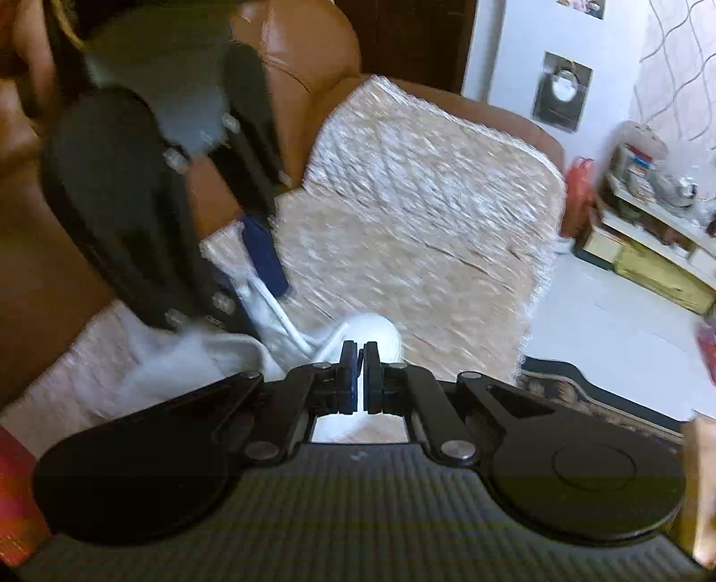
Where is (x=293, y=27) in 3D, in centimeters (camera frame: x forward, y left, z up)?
(63.0, 16.9, 64.0)

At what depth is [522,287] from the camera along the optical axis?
0.534 metres

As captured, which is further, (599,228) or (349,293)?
(599,228)

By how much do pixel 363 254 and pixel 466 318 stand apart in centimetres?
19.7

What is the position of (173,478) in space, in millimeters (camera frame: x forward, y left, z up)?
(46, 34, -35)

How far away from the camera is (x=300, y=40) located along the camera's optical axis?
653 mm

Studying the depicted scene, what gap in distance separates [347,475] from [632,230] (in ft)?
4.880

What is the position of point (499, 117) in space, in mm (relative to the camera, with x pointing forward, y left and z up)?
(725, -352, 432)

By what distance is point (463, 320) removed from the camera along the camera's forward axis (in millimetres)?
456

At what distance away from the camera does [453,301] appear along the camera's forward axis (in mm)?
478

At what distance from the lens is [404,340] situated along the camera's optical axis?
1.371ft

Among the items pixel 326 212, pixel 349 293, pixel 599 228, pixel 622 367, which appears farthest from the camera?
pixel 599 228

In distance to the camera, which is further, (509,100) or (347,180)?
(509,100)

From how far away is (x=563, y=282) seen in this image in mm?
1255

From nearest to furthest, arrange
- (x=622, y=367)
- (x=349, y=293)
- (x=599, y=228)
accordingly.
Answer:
(x=349, y=293), (x=622, y=367), (x=599, y=228)

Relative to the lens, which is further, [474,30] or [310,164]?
[474,30]

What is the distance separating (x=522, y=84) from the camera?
128.4 cm

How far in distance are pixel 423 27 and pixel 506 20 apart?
0.520 metres

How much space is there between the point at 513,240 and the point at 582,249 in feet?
3.429

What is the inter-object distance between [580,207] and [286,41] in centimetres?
137.7

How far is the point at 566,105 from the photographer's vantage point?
1.247 meters

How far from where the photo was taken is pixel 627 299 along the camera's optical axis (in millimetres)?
1267

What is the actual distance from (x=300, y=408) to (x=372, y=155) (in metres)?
0.665
